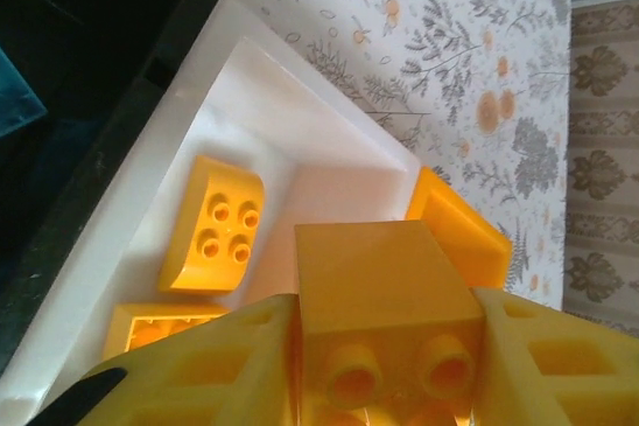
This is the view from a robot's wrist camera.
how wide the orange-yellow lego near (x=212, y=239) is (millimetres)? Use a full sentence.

In reality, the orange-yellow lego near (x=212, y=239) is 36 millimetres wide.

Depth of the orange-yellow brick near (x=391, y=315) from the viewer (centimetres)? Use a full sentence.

From where the picture was taken, the orange-yellow brick near (x=391, y=315) is about 7.7 centimetres away.

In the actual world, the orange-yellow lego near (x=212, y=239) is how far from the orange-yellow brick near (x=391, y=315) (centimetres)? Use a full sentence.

Measured point to point, the orange-yellow lego near (x=212, y=239) and the orange-yellow brick near (x=391, y=315) are 14.4 centimetres apart.

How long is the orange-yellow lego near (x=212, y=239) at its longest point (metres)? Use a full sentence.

Judging from the image, the orange-yellow lego near (x=212, y=239) is about 0.059 metres long.

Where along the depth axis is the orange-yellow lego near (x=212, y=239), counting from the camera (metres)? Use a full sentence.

The depth of the orange-yellow lego near (x=212, y=239) is 0.200 metres.

